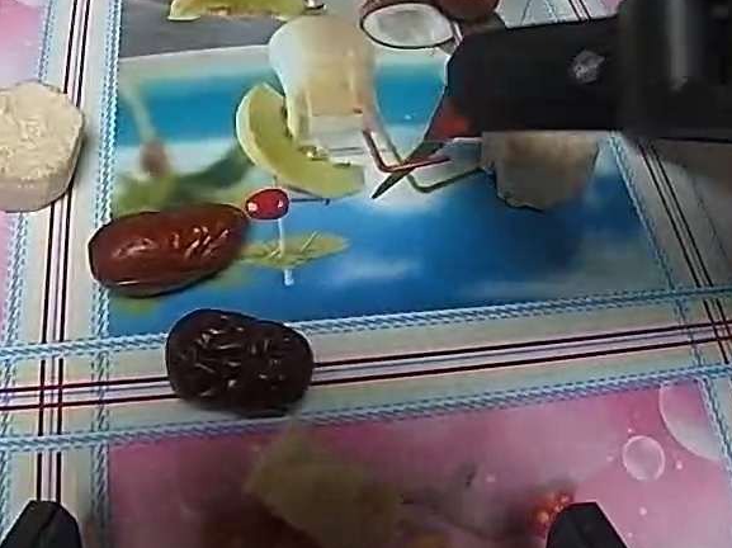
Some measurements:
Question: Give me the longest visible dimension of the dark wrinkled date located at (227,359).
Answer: 0.026 meters.

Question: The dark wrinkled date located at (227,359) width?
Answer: 0.017 meters.

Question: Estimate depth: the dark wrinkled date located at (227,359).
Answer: 0.137 meters.

